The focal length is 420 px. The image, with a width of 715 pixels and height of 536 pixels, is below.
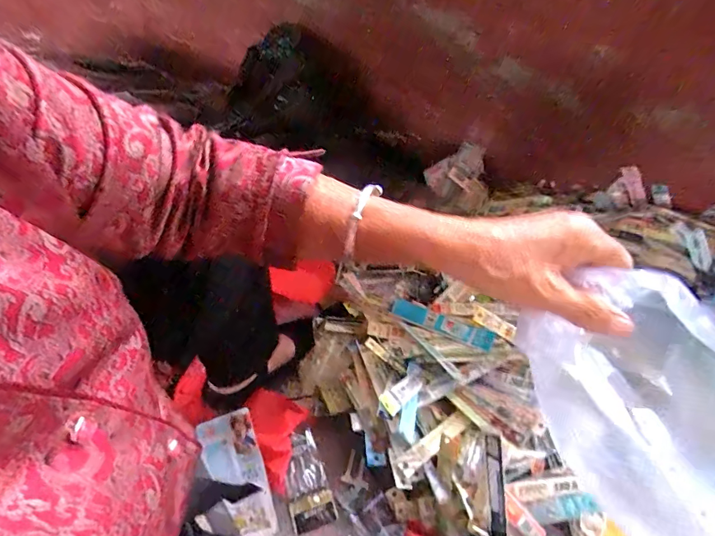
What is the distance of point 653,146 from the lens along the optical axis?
80.8 cm

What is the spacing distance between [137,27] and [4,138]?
1.116m

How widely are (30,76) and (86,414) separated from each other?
0.165 meters

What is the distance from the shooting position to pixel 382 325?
0.710 meters

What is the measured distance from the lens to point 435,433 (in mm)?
575

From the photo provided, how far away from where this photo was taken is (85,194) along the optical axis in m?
0.239

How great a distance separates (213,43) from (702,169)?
1.110 m

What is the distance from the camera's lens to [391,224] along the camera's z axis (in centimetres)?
27.1

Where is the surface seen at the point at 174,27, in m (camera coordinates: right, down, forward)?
(-0.447, -0.592, 1.044)

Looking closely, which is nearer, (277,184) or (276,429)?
(277,184)

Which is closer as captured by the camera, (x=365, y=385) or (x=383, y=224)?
(x=383, y=224)

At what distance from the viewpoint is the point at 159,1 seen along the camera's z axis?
1.009m

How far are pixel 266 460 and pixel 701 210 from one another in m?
0.972

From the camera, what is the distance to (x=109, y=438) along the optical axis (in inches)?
8.14

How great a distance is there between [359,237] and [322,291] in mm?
496

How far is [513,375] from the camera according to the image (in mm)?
628

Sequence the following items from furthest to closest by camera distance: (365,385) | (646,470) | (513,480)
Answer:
(365,385), (513,480), (646,470)

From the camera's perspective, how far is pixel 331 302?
79.0 cm

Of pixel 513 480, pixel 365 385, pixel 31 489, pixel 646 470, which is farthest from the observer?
pixel 365 385

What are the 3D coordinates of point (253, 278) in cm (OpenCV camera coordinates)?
(-15.2, 1.5, 62.2)

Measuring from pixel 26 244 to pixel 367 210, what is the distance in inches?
7.01

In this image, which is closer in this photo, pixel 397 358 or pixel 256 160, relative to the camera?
pixel 256 160

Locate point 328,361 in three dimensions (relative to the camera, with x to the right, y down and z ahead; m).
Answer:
(-0.049, 0.161, 0.725)
